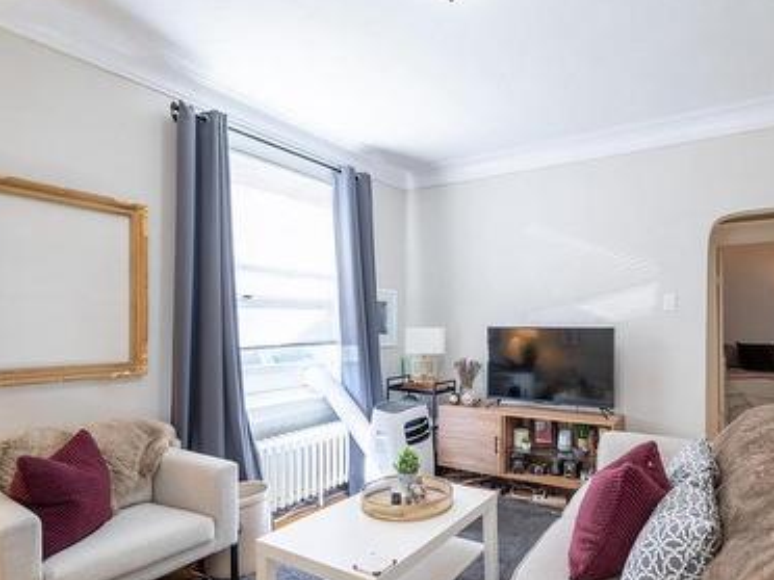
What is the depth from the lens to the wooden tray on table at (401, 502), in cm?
192.1
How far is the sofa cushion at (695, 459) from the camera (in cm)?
158.7
